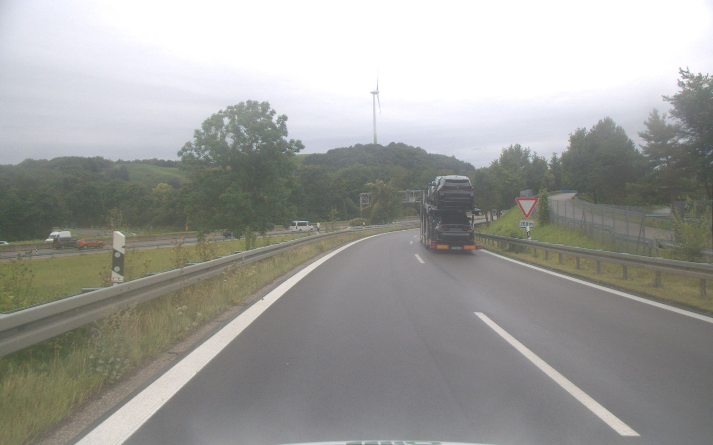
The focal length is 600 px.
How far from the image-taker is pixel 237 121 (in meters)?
49.7

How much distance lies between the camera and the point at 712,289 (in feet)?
42.2

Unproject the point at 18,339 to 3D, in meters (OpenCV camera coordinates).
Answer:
(-2.76, 0.93, 4.80)

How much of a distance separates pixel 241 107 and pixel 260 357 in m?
47.6

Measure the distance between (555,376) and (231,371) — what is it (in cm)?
334

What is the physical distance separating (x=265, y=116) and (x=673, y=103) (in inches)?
1296

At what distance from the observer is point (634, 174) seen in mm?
66821

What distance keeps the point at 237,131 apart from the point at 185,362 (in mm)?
45738

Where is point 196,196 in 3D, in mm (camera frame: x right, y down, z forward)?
(-14060, -1811, 50910)

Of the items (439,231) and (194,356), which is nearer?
(194,356)

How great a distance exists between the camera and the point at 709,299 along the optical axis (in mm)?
12470

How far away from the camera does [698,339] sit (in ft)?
27.6

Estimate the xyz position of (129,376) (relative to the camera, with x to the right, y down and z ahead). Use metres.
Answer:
(-2.22, 1.44, 5.73)

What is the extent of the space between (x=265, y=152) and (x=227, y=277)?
130 feet

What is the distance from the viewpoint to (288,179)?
188 ft

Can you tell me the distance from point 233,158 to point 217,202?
471 centimetres

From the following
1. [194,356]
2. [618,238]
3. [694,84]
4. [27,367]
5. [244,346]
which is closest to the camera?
[27,367]

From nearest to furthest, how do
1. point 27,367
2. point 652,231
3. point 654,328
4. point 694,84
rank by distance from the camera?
point 27,367 → point 654,328 → point 652,231 → point 694,84

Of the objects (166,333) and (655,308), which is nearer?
(166,333)

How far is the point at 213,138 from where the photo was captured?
52598mm

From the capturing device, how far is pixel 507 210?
30.5 m

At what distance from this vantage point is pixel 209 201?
53502 mm

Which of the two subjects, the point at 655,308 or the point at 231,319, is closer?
the point at 231,319
